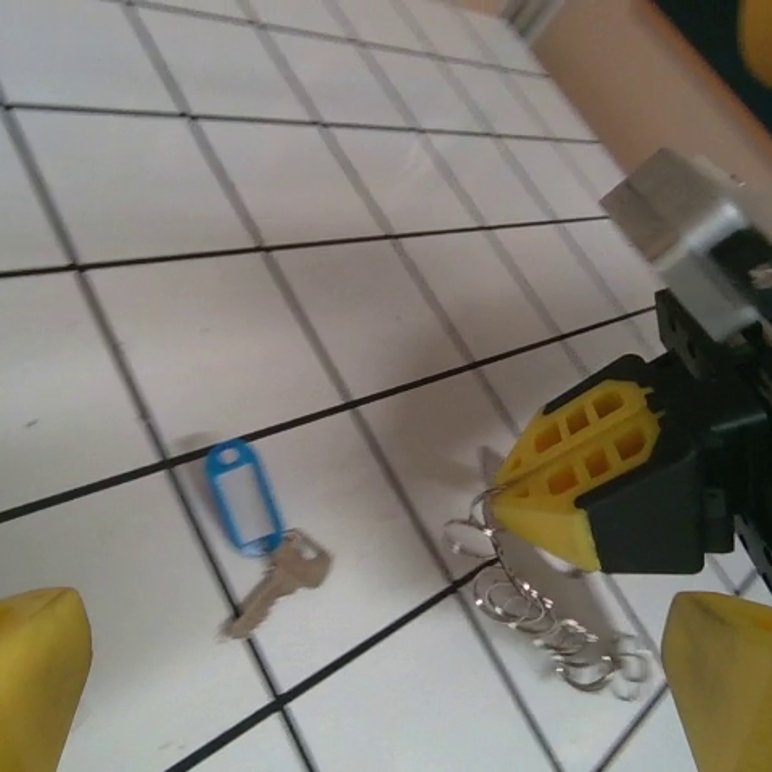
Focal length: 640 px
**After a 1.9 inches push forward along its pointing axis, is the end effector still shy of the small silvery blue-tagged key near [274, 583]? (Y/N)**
Y

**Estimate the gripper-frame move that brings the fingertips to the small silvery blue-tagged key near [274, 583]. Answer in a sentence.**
It's 1.5 inches to the left, 4.2 inches down and 4.8 inches forward in the gripper's frame.

